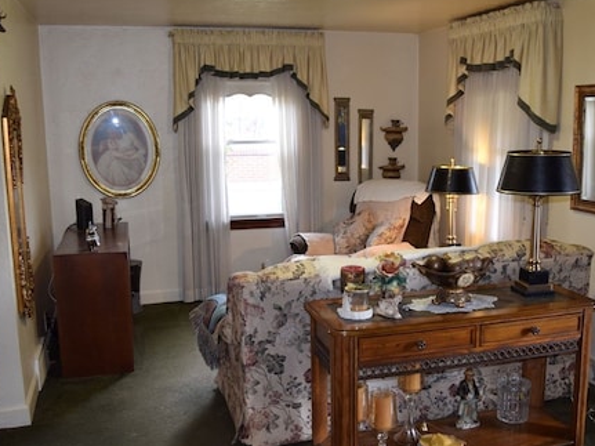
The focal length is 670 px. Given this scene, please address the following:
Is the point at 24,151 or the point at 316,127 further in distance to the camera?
the point at 316,127

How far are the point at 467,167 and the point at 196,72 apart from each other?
2.45m

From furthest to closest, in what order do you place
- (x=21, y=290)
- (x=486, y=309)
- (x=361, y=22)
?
(x=361, y=22) → (x=21, y=290) → (x=486, y=309)

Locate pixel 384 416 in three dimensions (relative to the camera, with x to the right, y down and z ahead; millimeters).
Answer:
(403, 898, 3077)

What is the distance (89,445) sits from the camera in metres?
3.47

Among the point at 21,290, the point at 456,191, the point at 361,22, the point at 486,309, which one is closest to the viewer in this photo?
the point at 486,309

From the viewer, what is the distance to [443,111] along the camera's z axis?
5838 millimetres

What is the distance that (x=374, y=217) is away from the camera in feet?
18.4

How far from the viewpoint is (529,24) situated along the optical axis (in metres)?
4.34

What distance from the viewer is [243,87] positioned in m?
6.05

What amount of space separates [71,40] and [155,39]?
2.15 feet

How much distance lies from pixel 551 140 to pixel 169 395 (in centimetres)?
294

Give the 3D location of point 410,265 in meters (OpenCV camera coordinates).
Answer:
(0.56, 0.21, 3.30)

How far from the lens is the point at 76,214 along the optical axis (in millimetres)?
5415

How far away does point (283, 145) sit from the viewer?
6070 mm

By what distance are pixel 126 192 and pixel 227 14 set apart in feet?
5.88

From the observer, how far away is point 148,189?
5.99 meters

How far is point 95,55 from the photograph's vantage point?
574 cm

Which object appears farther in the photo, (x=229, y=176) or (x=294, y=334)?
(x=229, y=176)

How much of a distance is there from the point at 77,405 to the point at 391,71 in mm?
4033

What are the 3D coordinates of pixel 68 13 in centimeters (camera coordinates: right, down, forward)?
(-163, -149, 504)

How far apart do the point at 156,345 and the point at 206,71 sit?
7.68 feet

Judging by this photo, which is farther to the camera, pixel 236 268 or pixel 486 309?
pixel 236 268
